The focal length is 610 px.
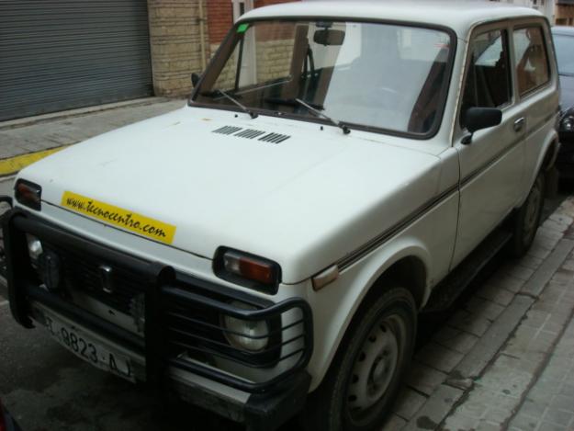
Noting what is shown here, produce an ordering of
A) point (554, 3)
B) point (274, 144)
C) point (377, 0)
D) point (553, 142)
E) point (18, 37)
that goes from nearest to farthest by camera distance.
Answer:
point (274, 144) < point (377, 0) < point (553, 142) < point (18, 37) < point (554, 3)

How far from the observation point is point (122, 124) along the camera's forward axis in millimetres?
9242

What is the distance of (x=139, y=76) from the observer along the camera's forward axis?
10961 millimetres

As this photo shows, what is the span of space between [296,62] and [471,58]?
1042mm

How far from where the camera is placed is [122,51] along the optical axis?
414 inches

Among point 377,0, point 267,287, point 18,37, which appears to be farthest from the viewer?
point 18,37

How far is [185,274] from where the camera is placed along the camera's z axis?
245 centimetres

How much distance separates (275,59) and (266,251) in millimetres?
2042

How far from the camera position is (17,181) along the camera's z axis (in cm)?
316

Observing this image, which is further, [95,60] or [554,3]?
[554,3]

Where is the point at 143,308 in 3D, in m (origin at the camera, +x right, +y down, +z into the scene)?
(-0.59, 0.38, 2.51)

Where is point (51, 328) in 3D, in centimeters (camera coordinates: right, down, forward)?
(-112, 54, 289)

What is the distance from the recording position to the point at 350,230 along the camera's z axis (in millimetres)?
2492

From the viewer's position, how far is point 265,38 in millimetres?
4059

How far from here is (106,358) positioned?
2.63m

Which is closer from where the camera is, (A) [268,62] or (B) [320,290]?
(B) [320,290]

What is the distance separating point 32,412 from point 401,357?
1951 mm

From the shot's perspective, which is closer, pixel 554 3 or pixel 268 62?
pixel 268 62

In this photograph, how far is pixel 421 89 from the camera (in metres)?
3.35

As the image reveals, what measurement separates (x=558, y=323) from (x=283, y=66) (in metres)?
2.58

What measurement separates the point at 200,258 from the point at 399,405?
1.59m

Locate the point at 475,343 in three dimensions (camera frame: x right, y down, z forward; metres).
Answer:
(1.23, 0.83, 3.96)

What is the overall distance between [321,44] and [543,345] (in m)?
2.38
